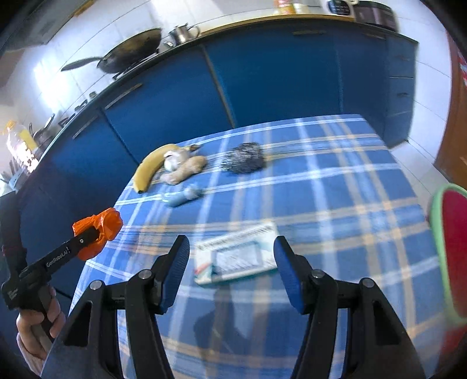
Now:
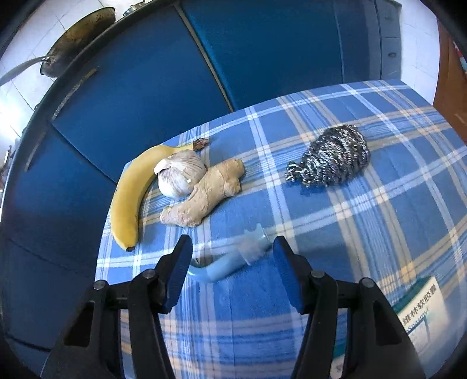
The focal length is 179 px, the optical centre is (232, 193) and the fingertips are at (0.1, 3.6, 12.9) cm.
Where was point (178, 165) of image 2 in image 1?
[176, 154]
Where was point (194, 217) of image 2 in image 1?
[175, 179]
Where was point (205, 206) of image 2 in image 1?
[181, 175]
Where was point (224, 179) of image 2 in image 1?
[192, 164]
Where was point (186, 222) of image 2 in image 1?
[171, 181]
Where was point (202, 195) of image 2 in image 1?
[181, 170]
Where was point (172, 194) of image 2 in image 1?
[169, 168]
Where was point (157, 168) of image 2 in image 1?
[165, 154]
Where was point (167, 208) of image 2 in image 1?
[164, 174]
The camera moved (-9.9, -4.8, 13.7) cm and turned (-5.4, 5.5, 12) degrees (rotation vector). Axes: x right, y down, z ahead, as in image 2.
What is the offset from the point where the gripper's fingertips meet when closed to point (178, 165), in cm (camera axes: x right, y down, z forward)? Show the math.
Match in image 1: (176, 154)
Lens distortion: too large to triangulate
Depth by eye ≈ 16.4 cm
Right of the camera ≈ -5.1 cm
Down from the camera ≈ -2.6 cm
Offset = (right, down, depth) - fingertips = (-5.1, -2.6, 16.4) - (0.1, 3.6, 12.9) = (-5.2, -6.2, 3.5) cm
Would the fingertips close on that exact spot? no
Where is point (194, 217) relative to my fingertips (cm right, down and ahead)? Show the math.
Match in image 1: (175, 179)
Lens distortion: small
Without the rotation = (175, 179) rotated by (5.4, -5.5, -12) degrees = (151, 176)
Shift in x = 151 - 194 = -43 px
Pixels from centre = 151 - 232 = -81 px
Depth = (focal length * move right - pixels from centre * move ahead) / shift = (179 * (-9.9) - (-81) * 13.7) / (-43) = (-1772.1 - (-1109.7)) / (-43) = -662.4 / (-43) = 15.4 cm
Right of the camera = (x - centre x) * depth / focal length = (194 - 232) * 15.4 / 179 = -3.3 cm
Down from the camera = (y - centre y) * depth / focal length = (217 - 193) * 15.4 / 179 = 2.1 cm
Offset = (right, down, depth) - fingertips = (-3.3, 2.1, 15.4) - (0.1, 3.6, 12.9) = (-3.4, -1.5, 2.5) cm
Would the fingertips close on that exact spot? no
